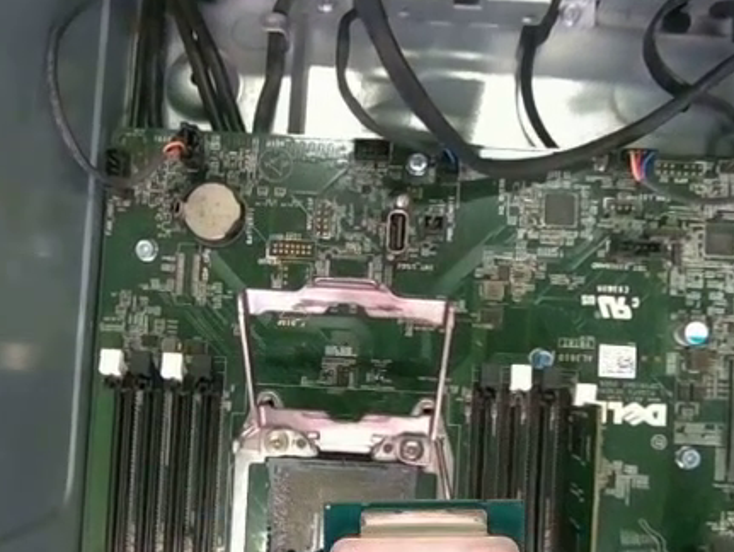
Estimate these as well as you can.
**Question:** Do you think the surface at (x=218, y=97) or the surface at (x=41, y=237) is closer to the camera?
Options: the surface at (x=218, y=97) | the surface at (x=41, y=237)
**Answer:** the surface at (x=41, y=237)

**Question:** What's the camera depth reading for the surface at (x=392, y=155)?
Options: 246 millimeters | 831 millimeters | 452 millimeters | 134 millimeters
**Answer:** 246 millimeters

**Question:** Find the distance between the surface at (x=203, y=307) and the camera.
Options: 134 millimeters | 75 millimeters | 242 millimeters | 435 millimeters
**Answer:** 242 millimeters

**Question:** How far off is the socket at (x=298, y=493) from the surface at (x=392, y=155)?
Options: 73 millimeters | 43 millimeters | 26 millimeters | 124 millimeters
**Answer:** 124 millimeters

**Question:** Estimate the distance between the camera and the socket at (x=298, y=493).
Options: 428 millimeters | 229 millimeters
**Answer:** 229 millimeters

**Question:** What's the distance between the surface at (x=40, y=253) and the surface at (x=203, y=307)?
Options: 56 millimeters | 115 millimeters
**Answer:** 56 millimeters

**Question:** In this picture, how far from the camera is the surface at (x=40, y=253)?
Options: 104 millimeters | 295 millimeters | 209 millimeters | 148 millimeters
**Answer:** 209 millimeters

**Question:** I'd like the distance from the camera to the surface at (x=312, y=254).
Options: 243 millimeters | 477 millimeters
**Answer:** 243 millimeters

